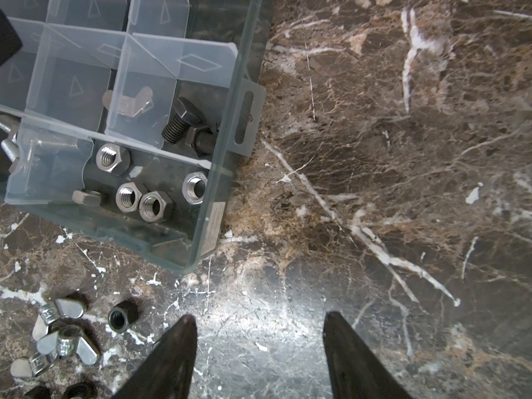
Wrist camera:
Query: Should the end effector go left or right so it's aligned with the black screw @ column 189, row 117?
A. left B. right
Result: A
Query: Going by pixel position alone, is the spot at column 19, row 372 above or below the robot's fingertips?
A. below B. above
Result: A
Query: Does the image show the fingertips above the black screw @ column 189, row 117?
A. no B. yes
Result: A
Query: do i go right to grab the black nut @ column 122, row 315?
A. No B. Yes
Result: A
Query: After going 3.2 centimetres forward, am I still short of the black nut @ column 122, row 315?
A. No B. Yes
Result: B
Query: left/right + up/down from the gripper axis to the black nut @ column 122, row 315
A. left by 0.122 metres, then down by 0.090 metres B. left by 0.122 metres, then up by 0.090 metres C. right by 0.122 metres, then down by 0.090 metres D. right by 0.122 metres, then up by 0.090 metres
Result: A
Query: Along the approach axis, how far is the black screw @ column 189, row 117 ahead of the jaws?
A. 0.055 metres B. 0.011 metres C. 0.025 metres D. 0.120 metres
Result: D
